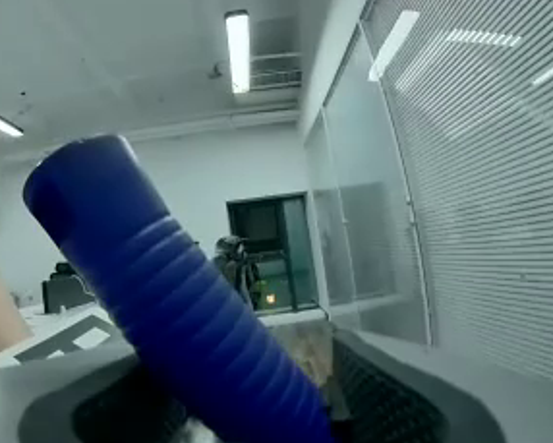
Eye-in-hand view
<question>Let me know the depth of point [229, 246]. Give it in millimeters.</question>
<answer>around 2960 millimeters</answer>
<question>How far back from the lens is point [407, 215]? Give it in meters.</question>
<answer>around 1.58 meters</answer>
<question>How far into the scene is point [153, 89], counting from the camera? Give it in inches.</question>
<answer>around 145 inches</answer>
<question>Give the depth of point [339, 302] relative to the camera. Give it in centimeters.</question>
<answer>around 333 centimeters</answer>
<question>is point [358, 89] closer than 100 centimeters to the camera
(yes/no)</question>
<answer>no</answer>
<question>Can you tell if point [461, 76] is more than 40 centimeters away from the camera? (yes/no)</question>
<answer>yes</answer>
